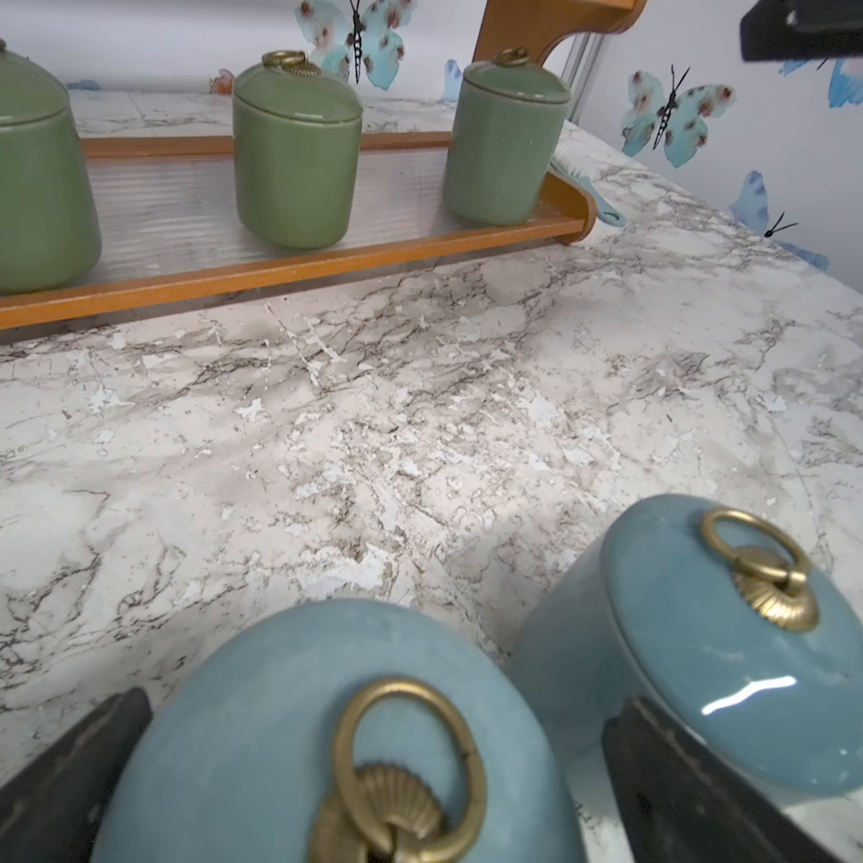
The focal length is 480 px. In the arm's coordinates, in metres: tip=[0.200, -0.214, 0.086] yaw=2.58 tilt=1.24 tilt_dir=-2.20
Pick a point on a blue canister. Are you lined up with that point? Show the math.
Blue canister: pixel (349, 738)
Spot straight below the gripper: (374, 713)
Error right in the image: about -0.008 m
Error up in the image: about -0.010 m
Image right, in the arm's axes = (cos(yaw), sin(yaw)) = (cos(2.58), sin(2.58)) = (-0.846, 0.533)
Image up, in the arm's axes = (-sin(yaw), cos(yaw)) = (-0.533, -0.846)
Move = error right * image right + error up * image up = -0.008 * (-0.846, 0.533) + (-0.010) * (-0.533, -0.846) = (0.012, 0.004) m
Target = tip + move = (0.200, -0.214) + (0.012, 0.004) = (0.212, -0.210) m
Distance to move = sqrt(0.012^2 + 0.004^2) = 0.013 m
Lined up (within 0.02 m)? 0.013 < 0.02, so yes
